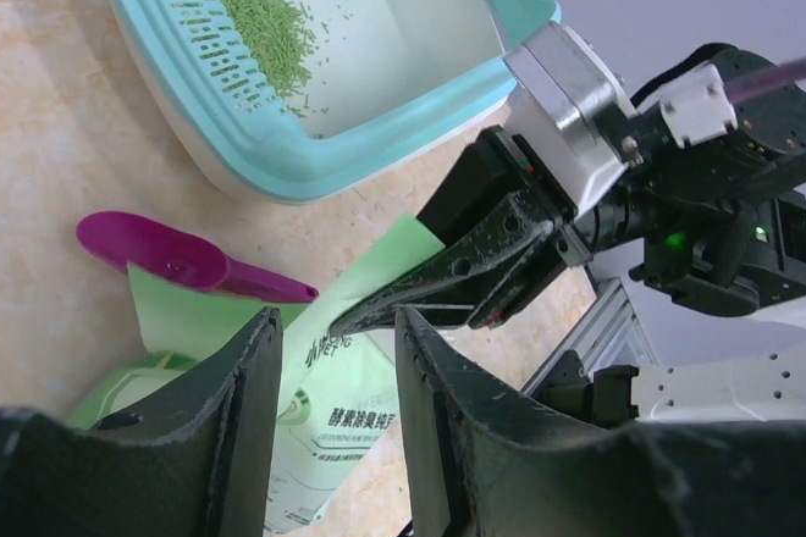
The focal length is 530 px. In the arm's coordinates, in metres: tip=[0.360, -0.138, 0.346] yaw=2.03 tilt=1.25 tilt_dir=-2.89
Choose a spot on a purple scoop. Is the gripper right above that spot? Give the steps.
Purple scoop: pixel (122, 237)
Where the gripper would land: (117, 386)
Gap right in the image ≈ -0.017 m
Gap up in the image ≈ 0.110 m
Image right, in the arm's axes = (cos(yaw), sin(yaw)) = (cos(2.03), sin(2.03)) = (-0.443, 0.896)
Image up, in the arm's axes = (-sin(yaw), cos(yaw)) = (-0.896, -0.443)
Move = gap right × image right + gap up × image up = -0.017 × (-0.443, 0.896) + 0.110 × (-0.896, -0.443) = (-0.091, -0.064) m
New position = tip + move = (0.360, -0.138) + (-0.091, -0.064) = (0.269, -0.202) m
Distance to move = √((-0.091)² + (-0.064)²) = 0.111 m
Lined up (within 0.02 m)? 0.111 ≥ 0.02, so no
